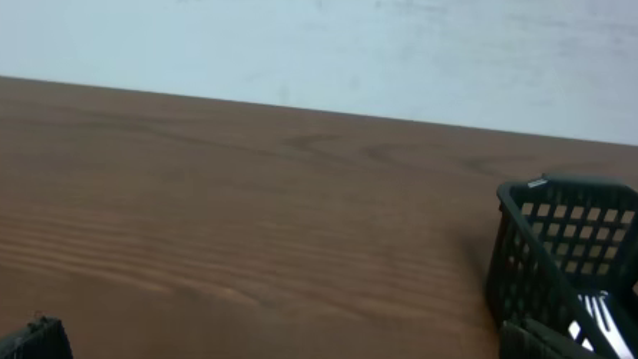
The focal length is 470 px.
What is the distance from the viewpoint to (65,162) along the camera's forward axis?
0.446 metres

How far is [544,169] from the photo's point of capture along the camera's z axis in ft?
1.803

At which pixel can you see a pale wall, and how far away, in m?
(319,7), 0.550 m

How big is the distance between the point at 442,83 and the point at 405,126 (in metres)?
0.069

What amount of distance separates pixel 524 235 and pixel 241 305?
0.188m

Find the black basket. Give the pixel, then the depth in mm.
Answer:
(562, 228), 345 mm

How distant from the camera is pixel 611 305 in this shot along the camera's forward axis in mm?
358

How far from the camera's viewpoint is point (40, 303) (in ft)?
0.969

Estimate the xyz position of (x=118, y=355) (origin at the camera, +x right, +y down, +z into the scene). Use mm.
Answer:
(-122, 107, 272)

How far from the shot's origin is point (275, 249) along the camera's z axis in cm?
37.3

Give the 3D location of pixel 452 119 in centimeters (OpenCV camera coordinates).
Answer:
(17.2, -7.8, 61.9)

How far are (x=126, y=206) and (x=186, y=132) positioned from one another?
0.154 metres

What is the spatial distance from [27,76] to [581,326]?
2.261 feet

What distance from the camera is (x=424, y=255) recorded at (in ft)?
1.285

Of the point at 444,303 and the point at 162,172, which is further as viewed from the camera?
the point at 162,172

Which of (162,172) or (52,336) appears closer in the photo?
(52,336)

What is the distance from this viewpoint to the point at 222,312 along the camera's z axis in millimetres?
311

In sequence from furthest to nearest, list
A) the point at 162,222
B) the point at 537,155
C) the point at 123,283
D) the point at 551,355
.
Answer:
the point at 537,155 → the point at 162,222 → the point at 123,283 → the point at 551,355

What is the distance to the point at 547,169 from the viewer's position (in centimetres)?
55.0
